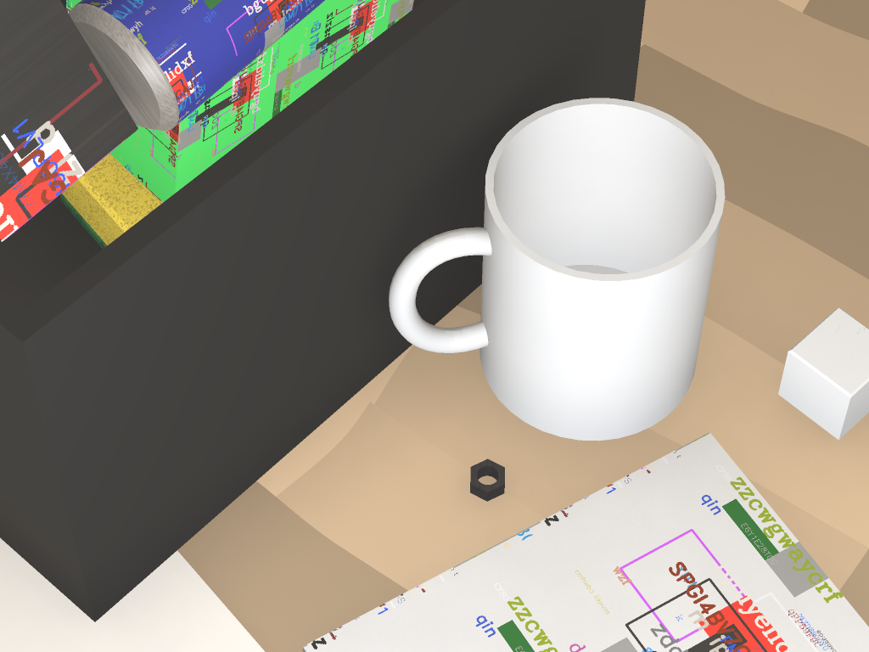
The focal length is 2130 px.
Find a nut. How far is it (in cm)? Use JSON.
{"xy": [487, 470], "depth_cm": 80.1}
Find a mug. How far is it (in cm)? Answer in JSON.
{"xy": [592, 220], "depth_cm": 83.7}
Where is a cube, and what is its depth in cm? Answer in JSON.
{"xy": [830, 373], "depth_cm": 79.6}
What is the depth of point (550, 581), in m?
0.762
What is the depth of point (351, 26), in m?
0.830
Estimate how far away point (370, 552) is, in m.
0.784
